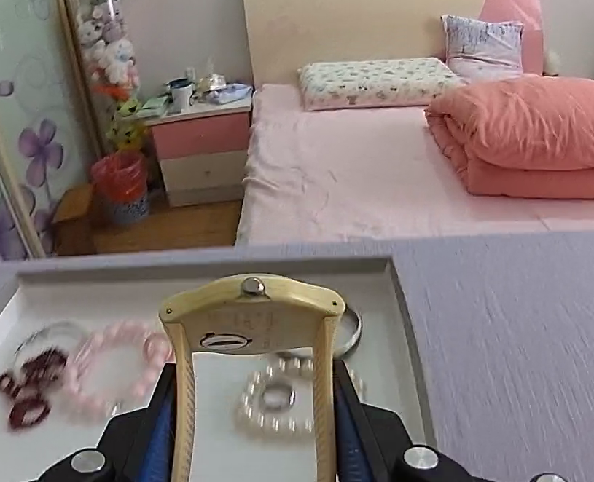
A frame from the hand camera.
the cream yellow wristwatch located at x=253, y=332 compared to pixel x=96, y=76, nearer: cream yellow wristwatch located at x=253, y=332
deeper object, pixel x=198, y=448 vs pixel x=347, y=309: pixel x=347, y=309
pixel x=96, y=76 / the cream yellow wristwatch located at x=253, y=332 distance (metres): 2.15
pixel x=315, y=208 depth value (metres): 1.09
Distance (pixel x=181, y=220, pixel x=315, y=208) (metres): 1.04
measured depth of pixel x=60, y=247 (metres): 1.73
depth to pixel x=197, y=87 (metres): 1.97
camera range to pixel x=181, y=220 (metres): 1.97
